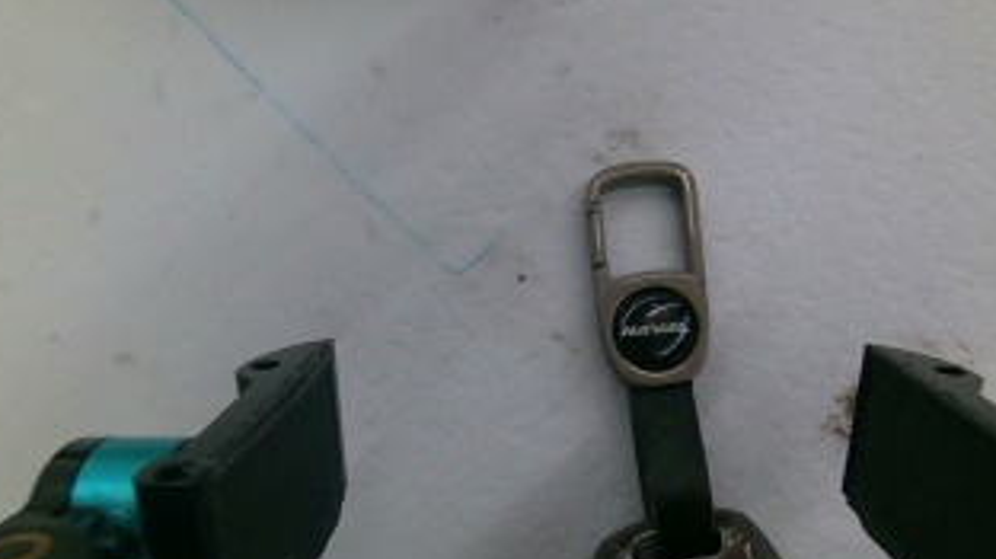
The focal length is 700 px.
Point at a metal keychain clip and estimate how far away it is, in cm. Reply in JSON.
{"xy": [652, 305], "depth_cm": 13.0}
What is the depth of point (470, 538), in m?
0.139
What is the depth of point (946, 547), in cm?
8.0
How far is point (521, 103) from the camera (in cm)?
14.2
